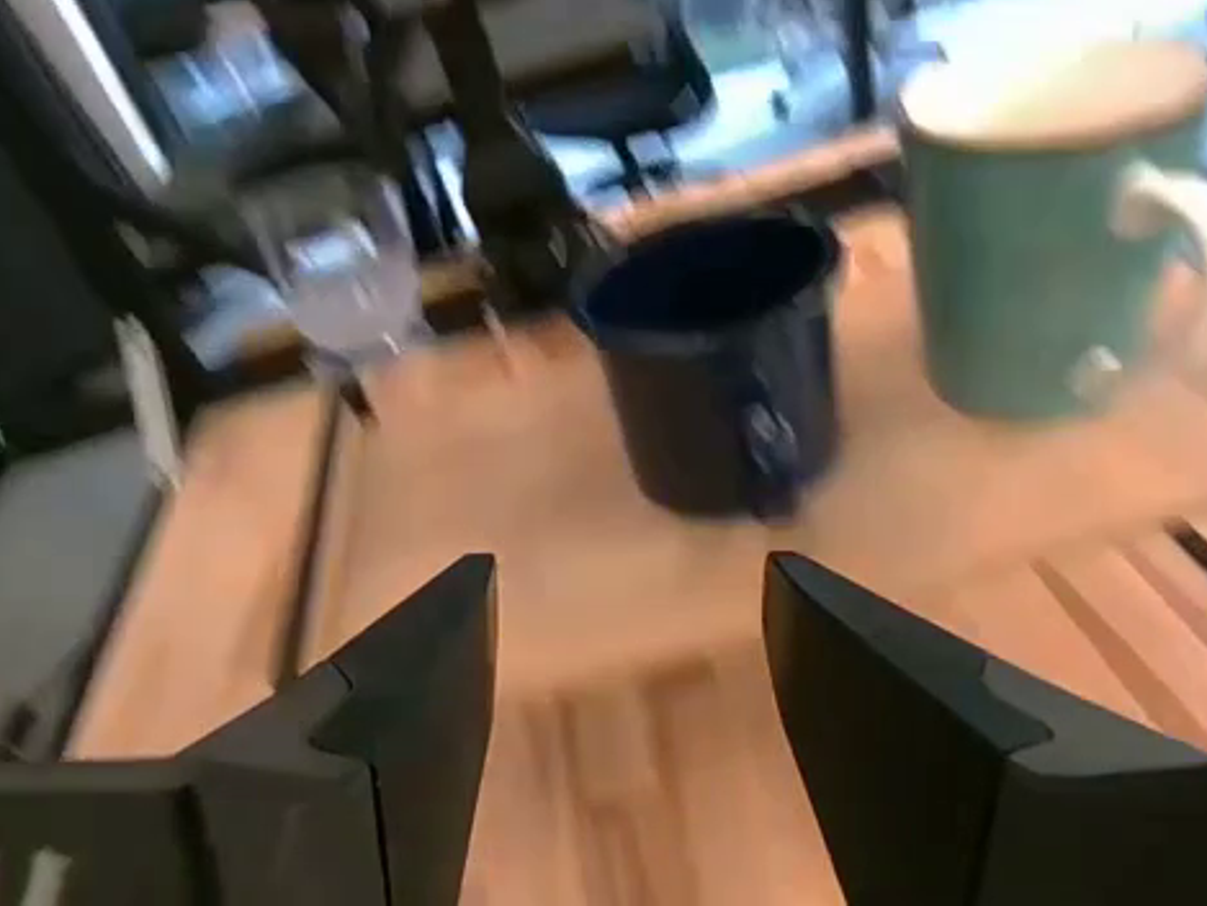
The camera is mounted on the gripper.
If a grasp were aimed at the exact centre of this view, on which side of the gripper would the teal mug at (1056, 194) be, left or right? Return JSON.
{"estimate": "right"}
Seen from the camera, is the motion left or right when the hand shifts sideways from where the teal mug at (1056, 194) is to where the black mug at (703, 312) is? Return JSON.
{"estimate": "left"}
